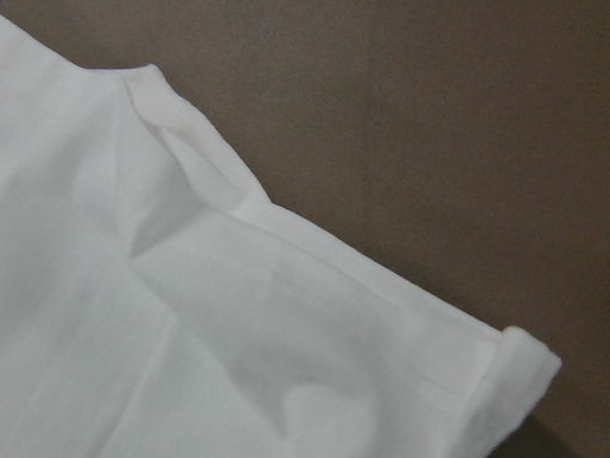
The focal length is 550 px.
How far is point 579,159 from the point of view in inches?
8.70

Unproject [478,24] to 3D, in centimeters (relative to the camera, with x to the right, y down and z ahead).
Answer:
(7.4, -8.7, 23.9)

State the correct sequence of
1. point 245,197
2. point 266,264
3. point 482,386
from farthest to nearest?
point 245,197
point 266,264
point 482,386

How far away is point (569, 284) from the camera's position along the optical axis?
21.3 centimetres

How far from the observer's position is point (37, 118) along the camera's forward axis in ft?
0.860

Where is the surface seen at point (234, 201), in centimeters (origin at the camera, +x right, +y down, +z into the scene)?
(-3.0, -1.2, 23.2)

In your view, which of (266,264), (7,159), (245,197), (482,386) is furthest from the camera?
(7,159)

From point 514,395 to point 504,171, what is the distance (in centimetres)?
9.1

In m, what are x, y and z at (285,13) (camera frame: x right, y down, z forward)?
(-0.009, -0.100, 0.258)

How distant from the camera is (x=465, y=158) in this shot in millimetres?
230

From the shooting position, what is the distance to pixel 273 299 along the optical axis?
201 millimetres

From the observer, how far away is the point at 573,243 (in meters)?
0.215

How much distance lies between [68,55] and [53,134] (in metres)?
0.049

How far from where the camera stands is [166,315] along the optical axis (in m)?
0.233

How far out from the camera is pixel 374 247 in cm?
23.1

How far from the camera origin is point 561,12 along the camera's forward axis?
233mm

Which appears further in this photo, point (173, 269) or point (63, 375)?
point (63, 375)

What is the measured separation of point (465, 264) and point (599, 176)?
0.061 m

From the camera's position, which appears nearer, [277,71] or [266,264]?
[266,264]

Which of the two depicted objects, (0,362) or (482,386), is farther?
(0,362)

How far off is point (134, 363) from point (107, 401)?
21 mm

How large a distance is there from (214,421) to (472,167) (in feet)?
0.490

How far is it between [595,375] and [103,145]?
0.225 m
